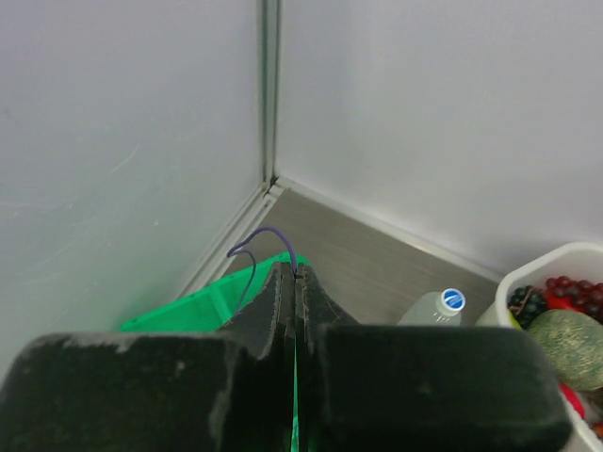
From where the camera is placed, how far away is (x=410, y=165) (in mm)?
661

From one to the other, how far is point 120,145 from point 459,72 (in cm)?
44.9

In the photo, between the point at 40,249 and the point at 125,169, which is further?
the point at 125,169

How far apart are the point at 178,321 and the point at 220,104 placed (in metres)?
0.350

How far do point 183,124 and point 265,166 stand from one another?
1.065 feet

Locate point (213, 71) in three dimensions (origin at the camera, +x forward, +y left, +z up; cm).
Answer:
(50.6, 12.2, 21.6)

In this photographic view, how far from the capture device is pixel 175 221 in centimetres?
58.9

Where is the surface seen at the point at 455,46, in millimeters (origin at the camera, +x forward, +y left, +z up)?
(487, -203, 241)

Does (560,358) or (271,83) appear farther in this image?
(271,83)

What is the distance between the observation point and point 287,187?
82.3 cm

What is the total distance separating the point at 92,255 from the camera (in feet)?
1.472

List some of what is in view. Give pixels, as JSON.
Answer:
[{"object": "thin purple wire", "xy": [285, 242]}]

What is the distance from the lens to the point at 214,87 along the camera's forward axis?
524 millimetres

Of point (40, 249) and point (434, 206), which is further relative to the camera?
point (434, 206)

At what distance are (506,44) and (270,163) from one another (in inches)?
19.15

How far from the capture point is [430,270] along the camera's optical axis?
2.366 ft

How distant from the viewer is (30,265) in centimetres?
37.2

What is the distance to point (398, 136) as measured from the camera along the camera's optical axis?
2.061 feet
